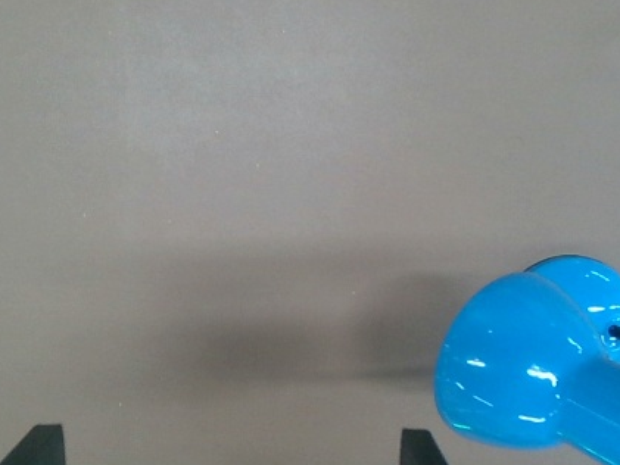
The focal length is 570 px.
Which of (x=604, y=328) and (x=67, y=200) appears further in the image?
(x=604, y=328)

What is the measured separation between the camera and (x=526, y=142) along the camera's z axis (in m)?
0.55

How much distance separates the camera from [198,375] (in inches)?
21.94

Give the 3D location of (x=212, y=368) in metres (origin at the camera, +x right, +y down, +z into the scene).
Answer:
(-0.097, 0.135, 0.558)

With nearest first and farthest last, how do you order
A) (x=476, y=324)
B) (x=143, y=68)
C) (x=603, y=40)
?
(x=476, y=324) → (x=143, y=68) → (x=603, y=40)

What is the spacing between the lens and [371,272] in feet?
1.83

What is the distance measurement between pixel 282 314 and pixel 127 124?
0.762ft

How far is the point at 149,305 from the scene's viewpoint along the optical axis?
54.4cm

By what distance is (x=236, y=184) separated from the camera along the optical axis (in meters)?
0.54

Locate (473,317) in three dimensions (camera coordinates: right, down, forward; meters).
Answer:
(0.097, 0.051, 0.346)

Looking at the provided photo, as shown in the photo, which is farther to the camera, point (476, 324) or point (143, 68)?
point (143, 68)

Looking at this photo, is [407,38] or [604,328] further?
[604,328]

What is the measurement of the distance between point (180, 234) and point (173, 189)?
44mm

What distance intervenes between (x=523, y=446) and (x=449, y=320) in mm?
233

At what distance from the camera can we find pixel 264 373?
0.56m

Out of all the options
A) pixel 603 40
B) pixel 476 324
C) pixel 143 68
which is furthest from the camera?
pixel 603 40

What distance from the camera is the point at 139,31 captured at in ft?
1.67

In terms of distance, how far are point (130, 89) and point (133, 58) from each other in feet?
0.09

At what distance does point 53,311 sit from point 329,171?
0.976 feet

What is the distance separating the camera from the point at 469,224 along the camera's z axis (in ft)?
1.84

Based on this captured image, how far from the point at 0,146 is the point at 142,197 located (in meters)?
0.14

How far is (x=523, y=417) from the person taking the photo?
0.33 metres

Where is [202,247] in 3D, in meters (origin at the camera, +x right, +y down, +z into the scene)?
(-0.103, 0.015, 0.541)
